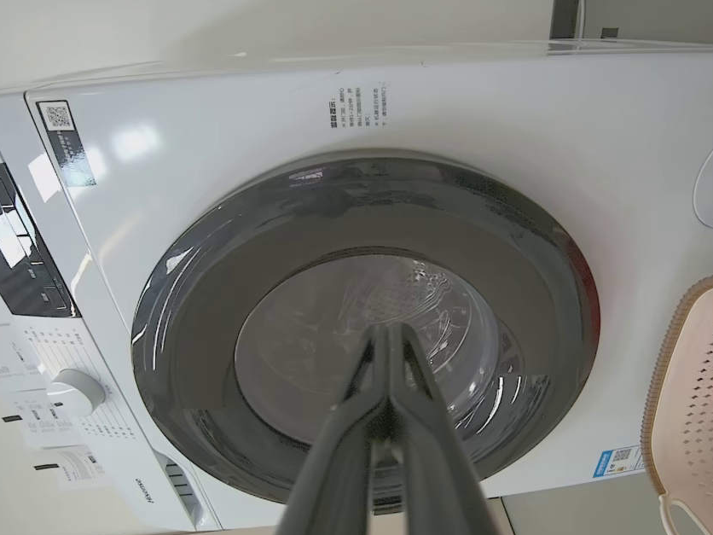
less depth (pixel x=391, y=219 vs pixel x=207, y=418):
Pixel x=391, y=219
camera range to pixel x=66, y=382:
49 centimeters
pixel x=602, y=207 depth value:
42 centimeters
